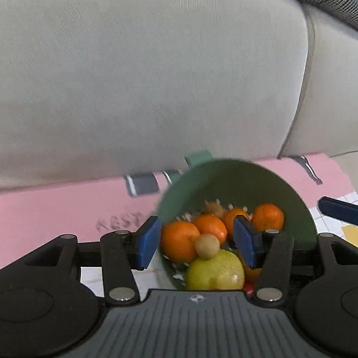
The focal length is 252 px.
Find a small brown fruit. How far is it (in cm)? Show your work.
Position in the image: (207, 245)
Edges: (196, 251), (218, 240)
Size in the image = √((218 − 196)² + (251 − 240)²) = 25 px
Real size ≈ 2.4 cm
Depth = focal length × real size / size in the image = 252 × 2.4 / 25 = 24.2 cm
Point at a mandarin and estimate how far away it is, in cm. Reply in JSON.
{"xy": [179, 240], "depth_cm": 24.9}
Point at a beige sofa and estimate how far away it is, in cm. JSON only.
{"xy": [114, 71], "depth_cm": 26.1}
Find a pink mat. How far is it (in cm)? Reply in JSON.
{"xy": [38, 206], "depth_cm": 26.5}
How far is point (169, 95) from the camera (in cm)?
30.3
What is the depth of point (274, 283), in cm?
6.5
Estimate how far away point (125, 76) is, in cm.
26.9
